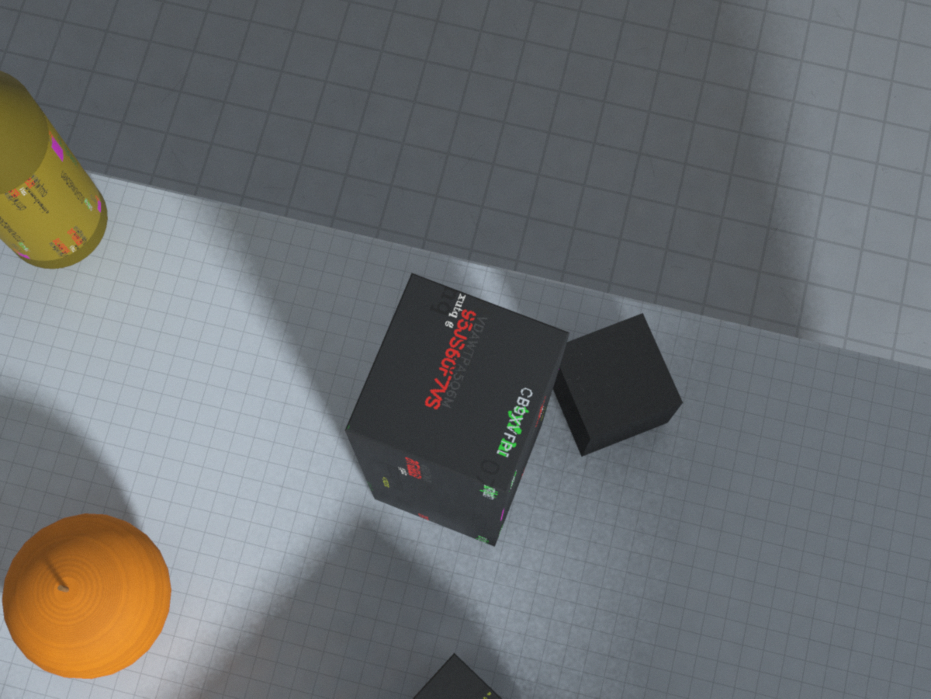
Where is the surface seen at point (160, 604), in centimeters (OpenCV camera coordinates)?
(-15.0, 12.6, 64.8)

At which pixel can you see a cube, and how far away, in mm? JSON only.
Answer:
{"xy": [614, 385], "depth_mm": 674}

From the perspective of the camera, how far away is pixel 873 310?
4.718ft

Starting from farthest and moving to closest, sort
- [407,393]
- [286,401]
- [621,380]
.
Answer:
[286,401] → [621,380] → [407,393]

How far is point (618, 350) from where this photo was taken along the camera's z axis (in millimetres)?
679

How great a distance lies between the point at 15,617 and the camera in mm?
630

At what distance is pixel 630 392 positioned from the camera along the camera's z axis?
0.673 m

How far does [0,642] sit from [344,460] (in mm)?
203

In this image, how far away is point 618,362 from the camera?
0.677 meters

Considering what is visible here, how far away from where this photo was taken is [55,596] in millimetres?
622

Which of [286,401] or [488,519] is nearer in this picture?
[488,519]

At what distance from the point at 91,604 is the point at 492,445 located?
22.8 cm

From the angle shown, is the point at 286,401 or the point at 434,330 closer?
the point at 434,330

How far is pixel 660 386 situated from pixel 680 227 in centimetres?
81.4

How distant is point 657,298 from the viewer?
1.440 m

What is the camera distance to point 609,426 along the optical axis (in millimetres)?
668

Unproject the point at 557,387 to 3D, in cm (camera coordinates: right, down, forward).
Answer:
(5.0, 2.1, 70.9)

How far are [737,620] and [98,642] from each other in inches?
12.81
